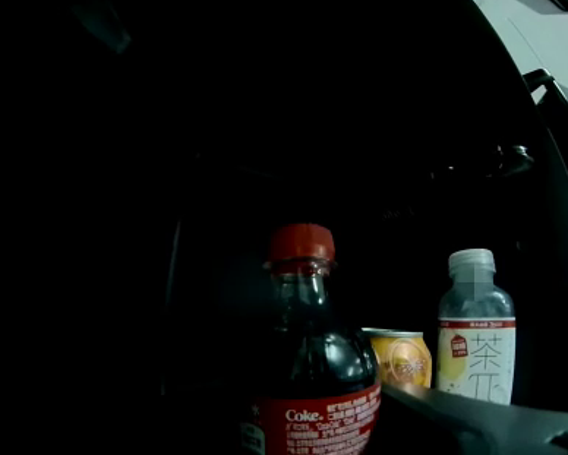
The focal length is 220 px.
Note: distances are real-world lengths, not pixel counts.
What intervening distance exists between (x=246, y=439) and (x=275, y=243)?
0.244 feet

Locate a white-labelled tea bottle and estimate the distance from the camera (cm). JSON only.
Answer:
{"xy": [477, 331], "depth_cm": 11.4}

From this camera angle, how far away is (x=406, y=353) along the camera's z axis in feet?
0.338

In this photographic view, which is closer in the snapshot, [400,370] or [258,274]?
[400,370]

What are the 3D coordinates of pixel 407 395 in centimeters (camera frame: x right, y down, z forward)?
(4.2, 5.5, 5.4)

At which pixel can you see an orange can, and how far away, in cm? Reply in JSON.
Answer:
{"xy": [401, 357], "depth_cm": 10.1}

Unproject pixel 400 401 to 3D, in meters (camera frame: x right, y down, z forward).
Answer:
(0.038, 0.055, 0.052)

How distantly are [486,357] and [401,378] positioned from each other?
0.256ft

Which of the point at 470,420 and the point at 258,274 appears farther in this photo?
the point at 258,274

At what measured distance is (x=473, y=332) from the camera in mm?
116

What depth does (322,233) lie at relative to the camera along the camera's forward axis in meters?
0.091

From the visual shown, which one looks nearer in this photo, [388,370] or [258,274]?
[388,370]

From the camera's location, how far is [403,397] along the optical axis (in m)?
0.054

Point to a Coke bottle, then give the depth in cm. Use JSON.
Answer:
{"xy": [309, 408], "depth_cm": 5.0}

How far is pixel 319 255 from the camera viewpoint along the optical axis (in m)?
0.085

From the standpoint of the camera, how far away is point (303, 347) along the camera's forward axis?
0.063 meters

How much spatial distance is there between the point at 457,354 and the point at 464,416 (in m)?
0.126

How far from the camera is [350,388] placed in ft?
0.178

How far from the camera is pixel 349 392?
0.175 feet
